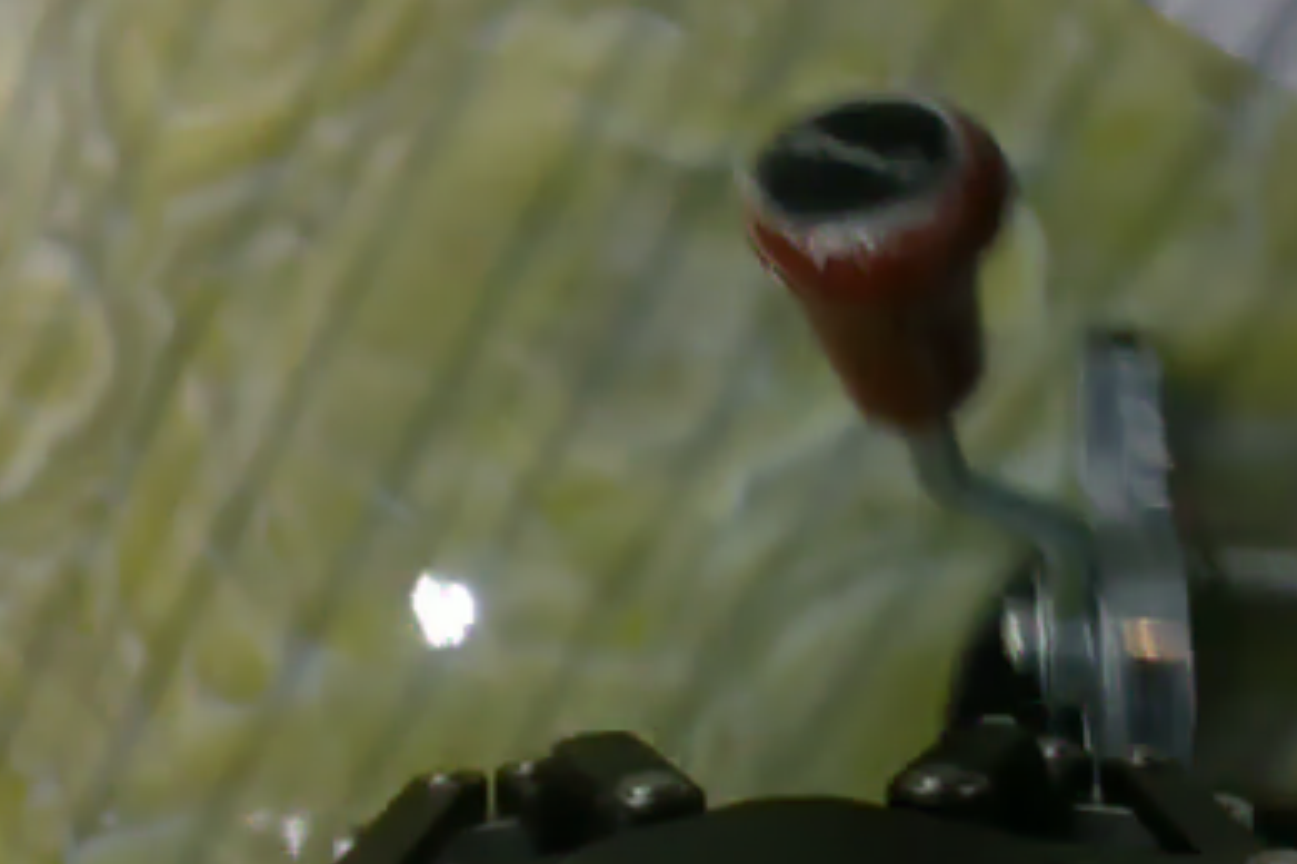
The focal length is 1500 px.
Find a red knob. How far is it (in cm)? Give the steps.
Pixel: (875, 181)
Edge pixels: (807, 311), (1008, 179)
Span in pixels = √((1008 - 807)² + (311 - 179)²) = 240 px
Real span ≈ 3.9 cm
Depth = focal length · real span / span in pixels = 1500 · 3.9 / 240 = 24.4 cm
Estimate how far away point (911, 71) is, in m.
0.436
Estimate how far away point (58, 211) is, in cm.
48.0
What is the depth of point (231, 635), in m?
0.506
